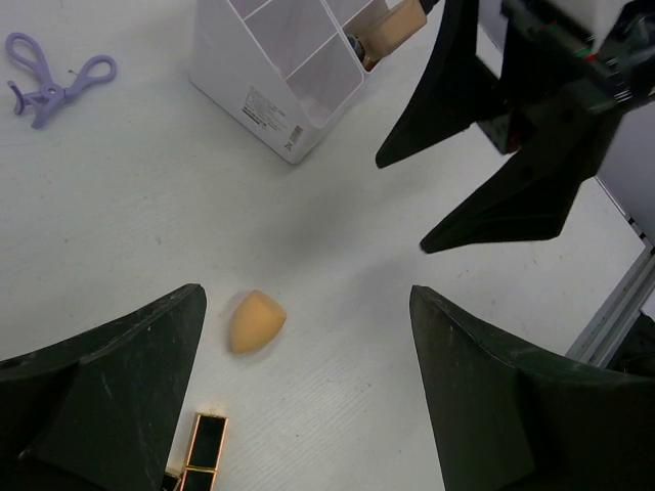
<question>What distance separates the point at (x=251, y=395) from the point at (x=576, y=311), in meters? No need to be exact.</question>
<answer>0.43 m</answer>
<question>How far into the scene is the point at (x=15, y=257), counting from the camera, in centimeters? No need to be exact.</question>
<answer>31 cm</answer>
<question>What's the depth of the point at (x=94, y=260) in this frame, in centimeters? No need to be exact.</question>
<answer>33 cm</answer>
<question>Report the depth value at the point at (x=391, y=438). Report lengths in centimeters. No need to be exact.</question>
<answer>37 cm</answer>
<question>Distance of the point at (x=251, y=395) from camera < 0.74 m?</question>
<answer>yes</answer>
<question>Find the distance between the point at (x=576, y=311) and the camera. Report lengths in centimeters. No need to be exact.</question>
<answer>52 cm</answer>
